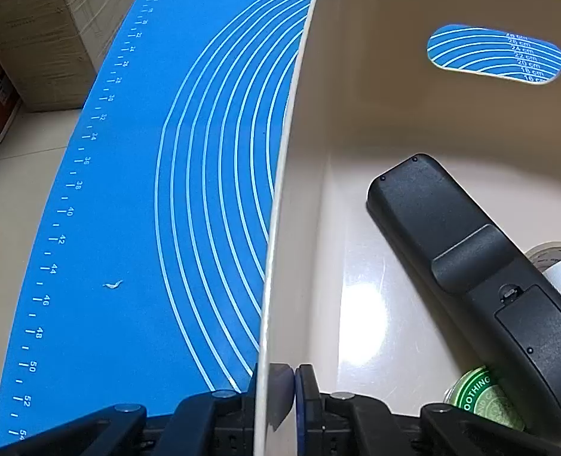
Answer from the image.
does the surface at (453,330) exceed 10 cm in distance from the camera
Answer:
yes
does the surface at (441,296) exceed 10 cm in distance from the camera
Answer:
yes
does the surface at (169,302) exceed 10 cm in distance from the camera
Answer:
yes
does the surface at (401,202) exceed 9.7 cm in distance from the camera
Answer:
yes
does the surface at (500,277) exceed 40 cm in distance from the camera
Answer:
no
